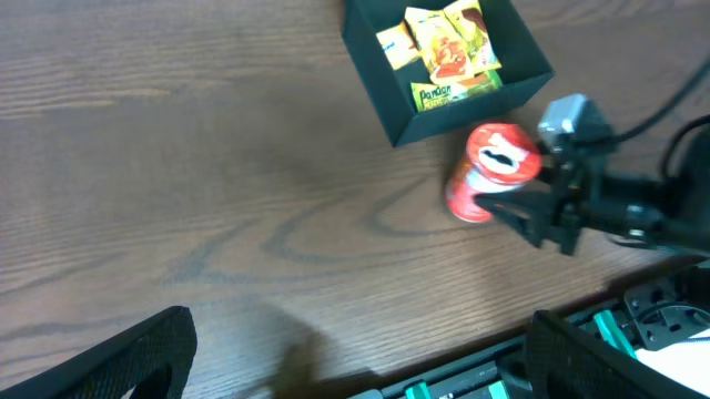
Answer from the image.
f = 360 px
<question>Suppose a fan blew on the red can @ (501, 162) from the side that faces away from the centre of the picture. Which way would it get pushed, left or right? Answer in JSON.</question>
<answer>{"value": "left"}</answer>
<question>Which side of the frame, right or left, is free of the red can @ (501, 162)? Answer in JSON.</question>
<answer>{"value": "left"}</answer>
